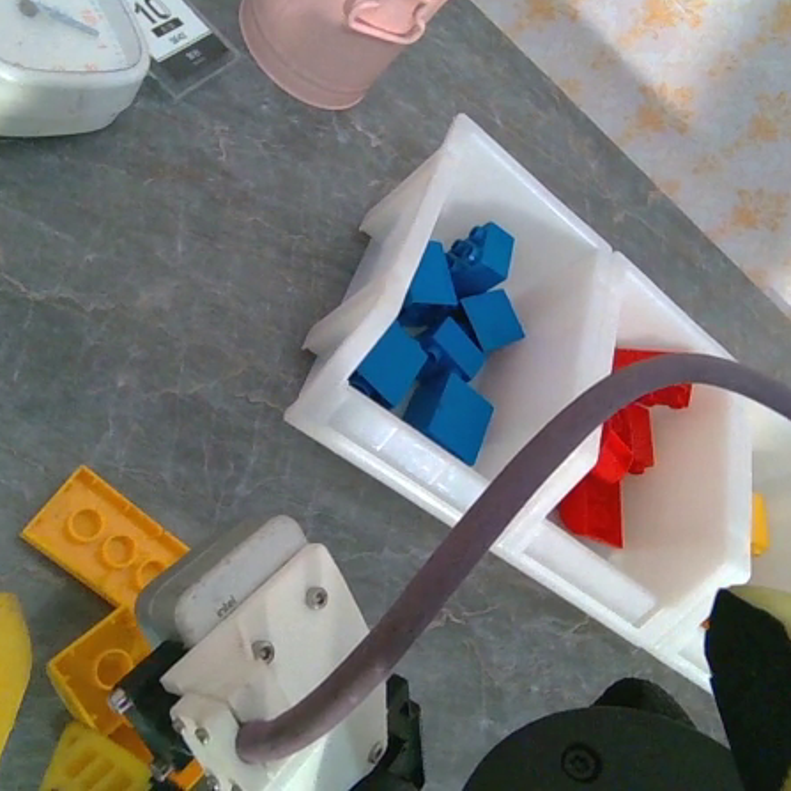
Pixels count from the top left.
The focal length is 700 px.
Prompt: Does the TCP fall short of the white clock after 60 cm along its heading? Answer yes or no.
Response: no

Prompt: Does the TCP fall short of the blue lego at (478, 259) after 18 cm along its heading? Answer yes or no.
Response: yes

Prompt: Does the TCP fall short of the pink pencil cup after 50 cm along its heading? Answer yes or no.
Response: no

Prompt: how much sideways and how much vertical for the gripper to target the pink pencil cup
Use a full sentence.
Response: To face the pink pencil cup head-on, the hand should translate 1.7 cm left and 8.4 cm up.

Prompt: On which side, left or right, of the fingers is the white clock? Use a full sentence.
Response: With respect to the fingers, the white clock is located on the left.

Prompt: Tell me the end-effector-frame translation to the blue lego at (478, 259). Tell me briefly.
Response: It's 6.2 cm right, 3.9 cm down and 29.7 cm forward.

